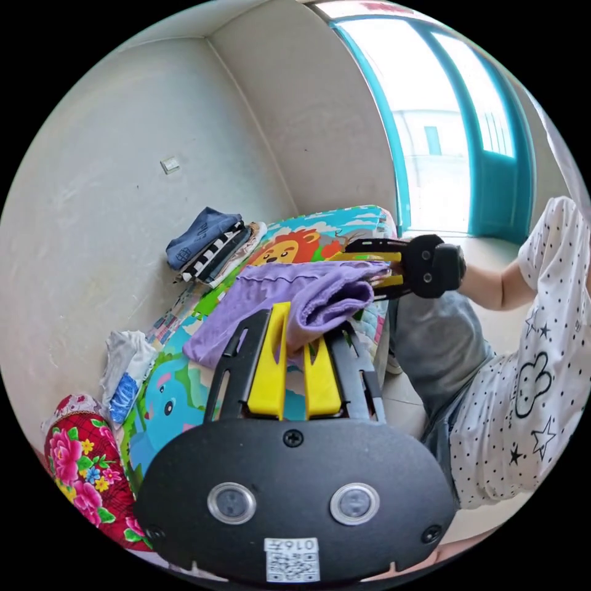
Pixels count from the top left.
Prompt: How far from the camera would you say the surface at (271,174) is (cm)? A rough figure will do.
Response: about 162 centimetres

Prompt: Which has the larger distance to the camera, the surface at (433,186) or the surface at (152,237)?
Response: the surface at (433,186)

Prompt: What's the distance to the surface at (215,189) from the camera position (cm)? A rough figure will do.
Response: about 113 centimetres

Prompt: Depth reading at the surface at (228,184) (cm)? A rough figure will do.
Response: about 123 centimetres

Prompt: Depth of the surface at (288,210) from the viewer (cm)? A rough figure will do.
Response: about 197 centimetres

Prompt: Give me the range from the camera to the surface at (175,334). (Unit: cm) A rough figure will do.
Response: about 69 centimetres

